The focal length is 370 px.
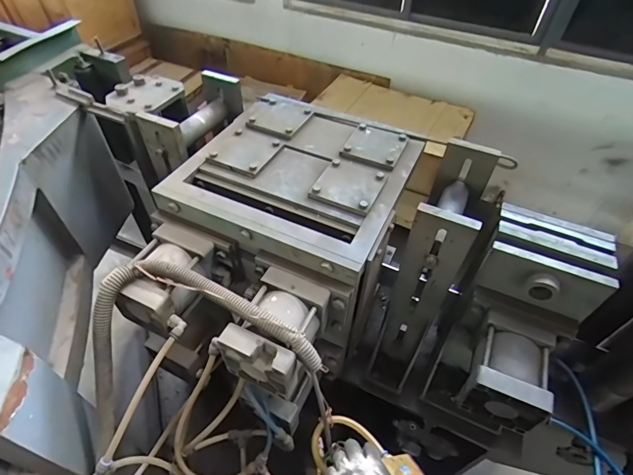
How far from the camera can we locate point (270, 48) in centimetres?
176.9

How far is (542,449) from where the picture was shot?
100.3cm

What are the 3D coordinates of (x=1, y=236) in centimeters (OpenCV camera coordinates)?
(-56.7, -0.1, 67.5)

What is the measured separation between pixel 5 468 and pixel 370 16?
1.55m

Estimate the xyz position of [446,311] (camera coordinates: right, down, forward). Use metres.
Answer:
(0.380, 0.217, 1.098)

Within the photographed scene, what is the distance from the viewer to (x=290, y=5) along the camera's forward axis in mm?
1558

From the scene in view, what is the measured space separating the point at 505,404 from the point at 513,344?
0.11m

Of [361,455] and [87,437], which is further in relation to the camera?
[87,437]

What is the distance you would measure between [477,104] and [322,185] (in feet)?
2.74

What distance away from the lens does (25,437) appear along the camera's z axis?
604mm

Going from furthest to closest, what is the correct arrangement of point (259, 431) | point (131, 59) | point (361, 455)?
point (131, 59) > point (259, 431) > point (361, 455)

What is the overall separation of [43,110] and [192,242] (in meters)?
0.52

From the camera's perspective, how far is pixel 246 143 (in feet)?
2.83

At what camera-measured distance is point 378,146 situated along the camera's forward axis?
85.9 cm

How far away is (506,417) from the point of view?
712 millimetres

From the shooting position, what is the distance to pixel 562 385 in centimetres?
90.5

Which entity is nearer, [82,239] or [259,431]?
[259,431]

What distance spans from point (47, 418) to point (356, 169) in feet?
2.46

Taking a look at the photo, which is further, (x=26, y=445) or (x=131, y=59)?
(x=131, y=59)

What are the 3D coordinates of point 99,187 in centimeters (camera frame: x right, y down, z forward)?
(-59.7, -13.9, 103.3)

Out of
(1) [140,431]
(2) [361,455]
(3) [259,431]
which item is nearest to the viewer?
(2) [361,455]

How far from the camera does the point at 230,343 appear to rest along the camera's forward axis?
627 millimetres

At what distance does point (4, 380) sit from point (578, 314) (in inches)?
39.02
